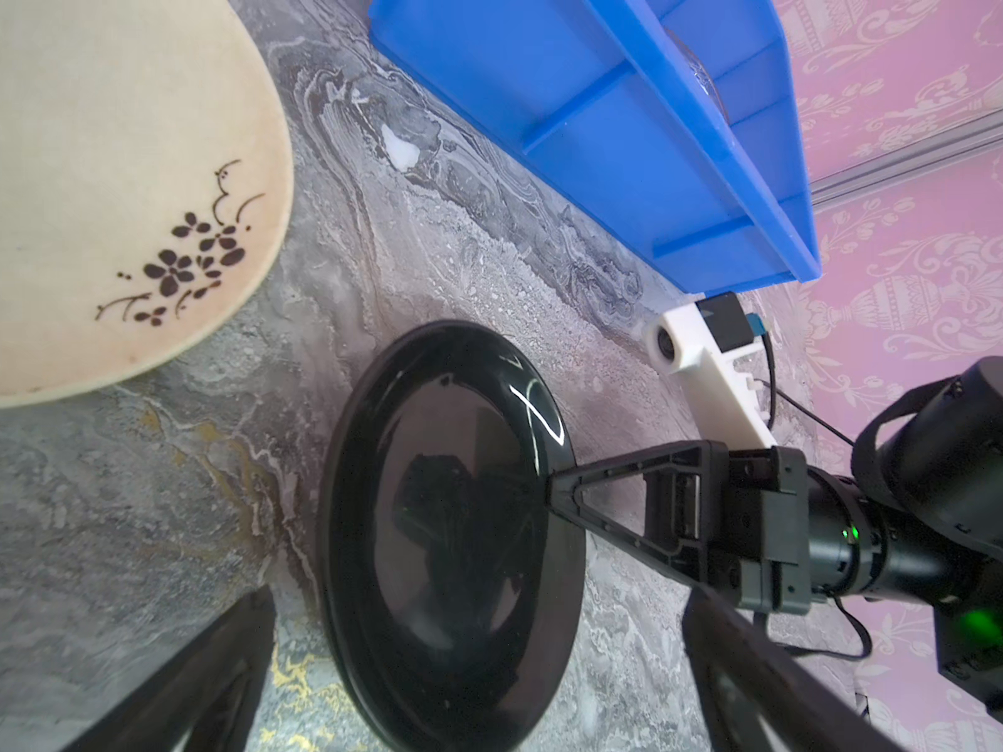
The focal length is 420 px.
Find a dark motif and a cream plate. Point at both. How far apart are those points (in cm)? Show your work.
Dark motif: at (188, 267), depth ≈ 13.1 cm
Cream plate: at (88, 145), depth ≈ 12.4 cm
Gap across the image ≈ 4.0 cm
Depth gap = 13.1 - 12.4 = 0.7 cm
Straight-line distance = sqrt(gap across the image^2 + depth gap^2) = sqrt(4.0^2 + 0.7^2) = 4.1 cm
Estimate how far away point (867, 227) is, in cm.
68.9
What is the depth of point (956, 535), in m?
0.176
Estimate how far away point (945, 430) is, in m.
0.175
